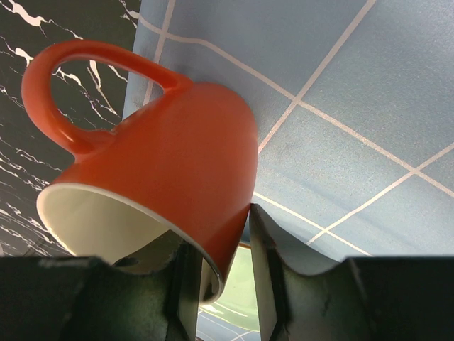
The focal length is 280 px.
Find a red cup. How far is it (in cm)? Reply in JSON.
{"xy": [174, 168], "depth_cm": 10.3}
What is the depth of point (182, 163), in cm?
10.6
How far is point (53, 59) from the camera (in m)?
0.093
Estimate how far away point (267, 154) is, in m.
0.187
